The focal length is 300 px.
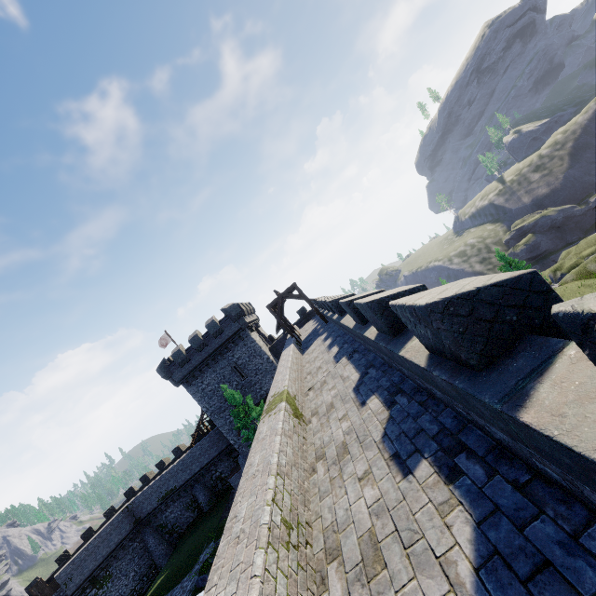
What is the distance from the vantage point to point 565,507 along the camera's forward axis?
2693 mm

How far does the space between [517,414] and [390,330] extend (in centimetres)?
382

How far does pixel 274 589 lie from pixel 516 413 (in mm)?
3151

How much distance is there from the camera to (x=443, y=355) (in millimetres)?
4055

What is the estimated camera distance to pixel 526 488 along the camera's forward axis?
3064 millimetres

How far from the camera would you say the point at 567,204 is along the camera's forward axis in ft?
247

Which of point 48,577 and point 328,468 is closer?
point 328,468

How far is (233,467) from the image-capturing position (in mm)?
37969

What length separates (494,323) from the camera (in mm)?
3312

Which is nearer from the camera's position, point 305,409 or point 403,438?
point 403,438

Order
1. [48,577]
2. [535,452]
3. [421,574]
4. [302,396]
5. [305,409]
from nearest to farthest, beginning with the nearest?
[535,452], [421,574], [305,409], [302,396], [48,577]

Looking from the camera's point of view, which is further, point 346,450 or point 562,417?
point 346,450

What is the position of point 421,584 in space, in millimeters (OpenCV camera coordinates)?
(1246, 2892, 3010)

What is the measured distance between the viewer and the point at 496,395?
9.39 feet

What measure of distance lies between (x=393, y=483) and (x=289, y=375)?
7.66 m

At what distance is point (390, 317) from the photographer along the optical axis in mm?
6312

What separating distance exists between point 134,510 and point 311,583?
45802 millimetres

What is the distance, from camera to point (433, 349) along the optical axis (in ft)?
14.1

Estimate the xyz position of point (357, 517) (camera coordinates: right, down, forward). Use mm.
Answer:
(869, 3223, 4379)

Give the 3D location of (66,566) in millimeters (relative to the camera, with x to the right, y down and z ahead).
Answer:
(-25384, 29470, 32688)

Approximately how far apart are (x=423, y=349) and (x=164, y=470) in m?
48.1

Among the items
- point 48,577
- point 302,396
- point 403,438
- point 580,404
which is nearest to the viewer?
point 580,404

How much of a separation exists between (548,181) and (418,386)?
103 meters
